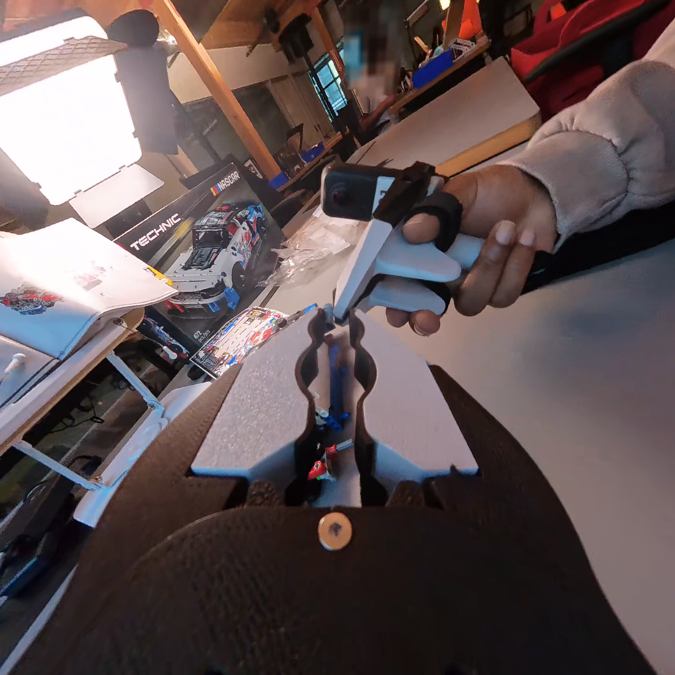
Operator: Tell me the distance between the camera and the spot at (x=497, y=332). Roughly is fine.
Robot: Roughly 10 inches.
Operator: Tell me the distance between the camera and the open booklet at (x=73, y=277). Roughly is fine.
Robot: Roughly 16 inches.
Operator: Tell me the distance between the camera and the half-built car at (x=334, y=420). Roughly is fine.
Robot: Roughly 10 inches.
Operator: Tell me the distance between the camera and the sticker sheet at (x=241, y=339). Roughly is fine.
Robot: Roughly 20 inches.
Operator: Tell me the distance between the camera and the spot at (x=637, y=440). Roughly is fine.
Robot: Roughly 6 inches.
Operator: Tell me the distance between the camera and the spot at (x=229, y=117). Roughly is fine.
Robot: Roughly 147 inches.
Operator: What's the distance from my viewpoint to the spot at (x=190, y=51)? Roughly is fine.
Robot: Roughly 130 inches.
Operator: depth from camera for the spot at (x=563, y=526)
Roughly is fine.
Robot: Roughly 2 inches.
